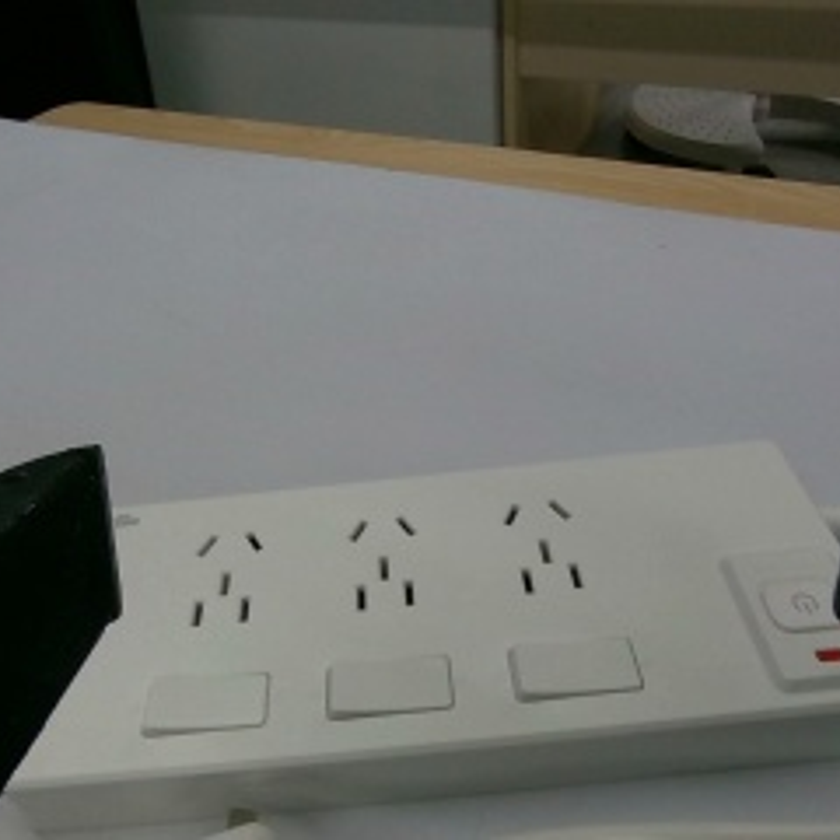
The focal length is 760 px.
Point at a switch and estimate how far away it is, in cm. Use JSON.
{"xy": [799, 607], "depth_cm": 18.3}
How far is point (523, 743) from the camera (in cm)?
17.0
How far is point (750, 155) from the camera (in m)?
1.528
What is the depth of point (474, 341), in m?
0.322
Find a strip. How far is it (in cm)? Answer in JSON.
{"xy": [470, 614], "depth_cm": 19.4}
